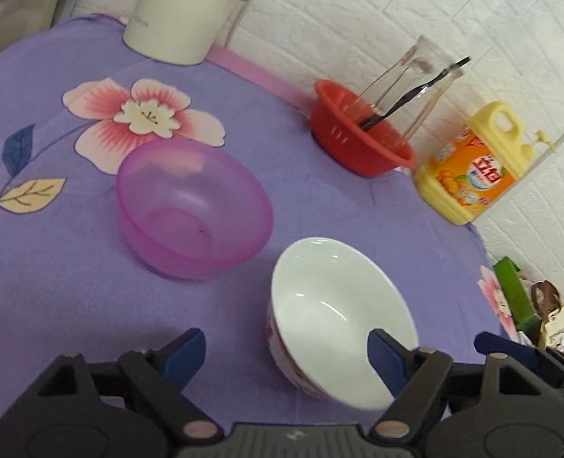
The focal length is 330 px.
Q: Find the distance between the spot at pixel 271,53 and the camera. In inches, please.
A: Its depth is about 19.0 in.
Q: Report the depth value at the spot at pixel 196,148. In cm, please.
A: Approximately 21.5 cm.
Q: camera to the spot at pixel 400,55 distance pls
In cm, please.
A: The spot at pixel 400,55 sits about 46.6 cm away.
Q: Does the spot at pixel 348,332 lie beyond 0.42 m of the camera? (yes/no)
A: No.
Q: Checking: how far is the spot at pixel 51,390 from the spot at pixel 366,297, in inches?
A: 7.9 in or so.
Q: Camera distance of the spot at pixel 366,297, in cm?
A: Somewhere near 22.2 cm.
